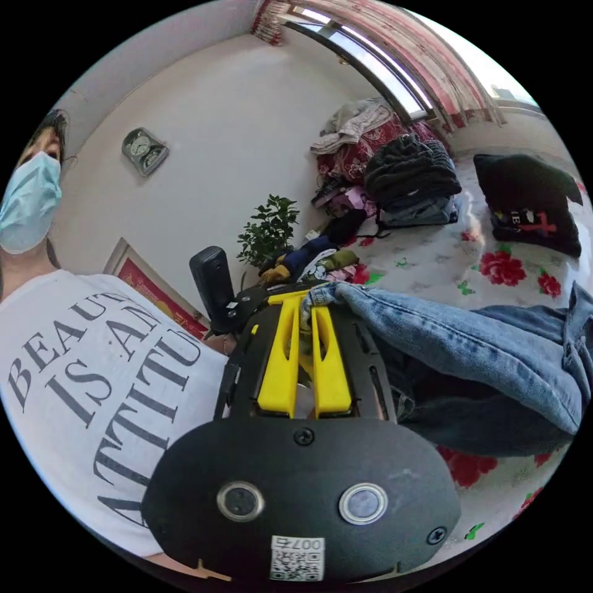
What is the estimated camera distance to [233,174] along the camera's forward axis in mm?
1325

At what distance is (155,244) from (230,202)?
865mm

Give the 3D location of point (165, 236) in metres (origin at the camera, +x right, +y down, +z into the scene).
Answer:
(-1.256, -0.652, 1.360)

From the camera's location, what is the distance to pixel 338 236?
4.198 ft

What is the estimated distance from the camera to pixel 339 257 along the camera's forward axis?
862 mm

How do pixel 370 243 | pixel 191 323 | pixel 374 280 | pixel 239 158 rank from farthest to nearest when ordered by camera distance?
pixel 191 323 > pixel 239 158 > pixel 370 243 > pixel 374 280

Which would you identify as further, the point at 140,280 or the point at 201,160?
the point at 140,280

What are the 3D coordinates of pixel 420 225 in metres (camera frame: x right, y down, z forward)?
(0.727, -0.441, 0.776)

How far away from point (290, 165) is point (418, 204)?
1354 millimetres

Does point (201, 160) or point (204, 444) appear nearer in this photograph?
point (204, 444)

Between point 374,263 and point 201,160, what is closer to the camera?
point 374,263

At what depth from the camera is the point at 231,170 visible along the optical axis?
4.261ft

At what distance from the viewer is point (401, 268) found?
2.269ft

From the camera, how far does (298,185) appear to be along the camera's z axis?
155.7cm

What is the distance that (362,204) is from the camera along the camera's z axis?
1.28 metres

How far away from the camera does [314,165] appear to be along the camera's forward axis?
1.51 meters

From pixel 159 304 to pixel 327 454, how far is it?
2.38 meters

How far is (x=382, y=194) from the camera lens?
2.409 feet

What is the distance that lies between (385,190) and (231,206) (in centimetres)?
134.7

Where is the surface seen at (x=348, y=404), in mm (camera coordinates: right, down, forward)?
(21, 38, 58)

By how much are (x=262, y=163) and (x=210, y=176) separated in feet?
1.69

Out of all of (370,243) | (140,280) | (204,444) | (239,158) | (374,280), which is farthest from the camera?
(140,280)

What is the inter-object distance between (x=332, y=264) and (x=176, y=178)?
1643mm
